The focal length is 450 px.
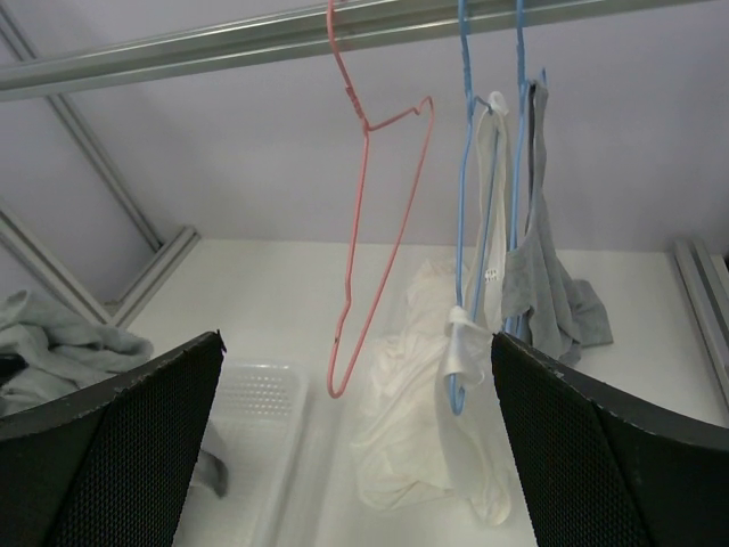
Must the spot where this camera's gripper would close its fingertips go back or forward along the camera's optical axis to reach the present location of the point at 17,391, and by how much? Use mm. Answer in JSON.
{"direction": "forward", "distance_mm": 170}

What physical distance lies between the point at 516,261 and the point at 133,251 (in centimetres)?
100.4

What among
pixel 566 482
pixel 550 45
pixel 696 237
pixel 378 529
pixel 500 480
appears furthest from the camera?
pixel 696 237

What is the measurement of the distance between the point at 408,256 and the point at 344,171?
0.205 meters

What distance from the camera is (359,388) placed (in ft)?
2.247

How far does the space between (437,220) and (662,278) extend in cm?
38.1

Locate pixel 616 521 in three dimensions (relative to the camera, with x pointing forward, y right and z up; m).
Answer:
(0.077, 0.044, -0.043)

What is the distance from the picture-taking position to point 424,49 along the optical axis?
62.9cm

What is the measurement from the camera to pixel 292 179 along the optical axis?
86.5 centimetres

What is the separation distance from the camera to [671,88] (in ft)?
1.891

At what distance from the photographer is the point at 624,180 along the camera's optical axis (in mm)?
682

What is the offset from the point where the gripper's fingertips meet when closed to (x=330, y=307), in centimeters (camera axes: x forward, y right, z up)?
(67.4, -5.8, -3.5)

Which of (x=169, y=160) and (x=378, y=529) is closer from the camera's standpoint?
(x=378, y=529)

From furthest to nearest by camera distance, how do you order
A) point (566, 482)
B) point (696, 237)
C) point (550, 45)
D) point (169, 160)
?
point (169, 160)
point (696, 237)
point (550, 45)
point (566, 482)

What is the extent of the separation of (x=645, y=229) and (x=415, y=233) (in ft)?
1.291

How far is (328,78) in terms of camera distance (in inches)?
27.51

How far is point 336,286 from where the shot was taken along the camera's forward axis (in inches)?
33.79

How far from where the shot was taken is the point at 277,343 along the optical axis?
0.786 meters

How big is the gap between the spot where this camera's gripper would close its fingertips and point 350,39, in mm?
269

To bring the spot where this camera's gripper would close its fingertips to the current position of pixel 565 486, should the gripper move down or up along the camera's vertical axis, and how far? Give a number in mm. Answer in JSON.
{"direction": "down", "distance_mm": 25}

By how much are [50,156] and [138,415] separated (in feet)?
3.267

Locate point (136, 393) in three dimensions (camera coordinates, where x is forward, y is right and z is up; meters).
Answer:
(0.093, -0.048, -0.024)

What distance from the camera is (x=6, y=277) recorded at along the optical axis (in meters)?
0.769

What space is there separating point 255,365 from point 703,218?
2.356 feet

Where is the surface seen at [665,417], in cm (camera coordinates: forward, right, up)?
(8.2, 5.6, -2.6)

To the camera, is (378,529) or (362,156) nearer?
(378,529)

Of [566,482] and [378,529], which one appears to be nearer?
[566,482]
